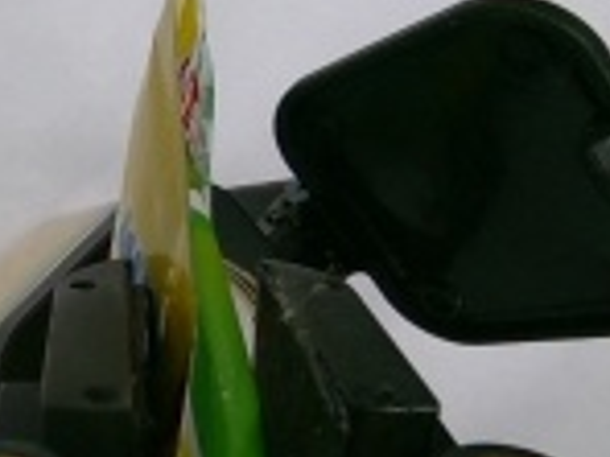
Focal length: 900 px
Query: depth of the spot at column 587, row 269
Result: Approximately 7.2 inches.
Query: If you measured from the camera, how much farther would the spot at column 373, row 257 be than the spot at column 171, row 306?
Result: Approximately 4.7 inches.
Query: Can you see whether the spot at column 298, row 59 or the spot at column 447, row 113 is farther from the camera?
Result: The spot at column 298, row 59.
Query: At what distance from the camera does the spot at column 550, row 179 appear?
Result: Approximately 6.8 inches.
Query: How far are the spot at column 298, row 59 and the spot at column 311, row 343 from each other?
Result: Approximately 9.5 inches.
Query: What's the distance to the spot at column 311, row 343 from the camera position?
Result: Approximately 3.6 inches.
Query: If you measured straight from the spot at column 447, row 113 to the spot at column 171, row 306 with a ruler, what would you get?
Result: Approximately 3.7 inches.
